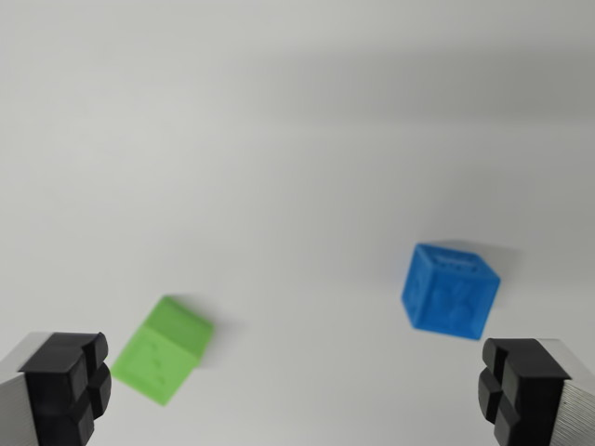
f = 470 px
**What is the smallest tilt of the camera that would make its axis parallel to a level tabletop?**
74°.

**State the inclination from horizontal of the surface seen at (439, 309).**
4°.

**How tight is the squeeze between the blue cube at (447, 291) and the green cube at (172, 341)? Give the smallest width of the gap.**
7 inches.

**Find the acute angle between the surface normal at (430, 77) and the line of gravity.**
0°.

